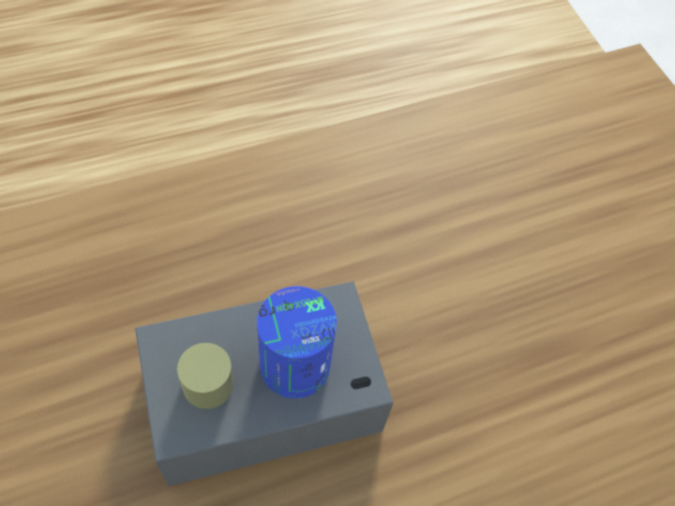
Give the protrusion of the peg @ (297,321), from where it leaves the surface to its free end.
1.4 inches.
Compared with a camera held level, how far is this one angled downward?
59°.
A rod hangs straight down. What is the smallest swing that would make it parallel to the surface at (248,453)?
0°.
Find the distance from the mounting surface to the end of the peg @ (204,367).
0.6 inches.
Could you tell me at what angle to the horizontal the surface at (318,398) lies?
1°.
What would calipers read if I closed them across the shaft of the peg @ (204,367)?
0.7 inches.
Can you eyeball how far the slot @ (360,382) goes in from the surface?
0.2 inches.
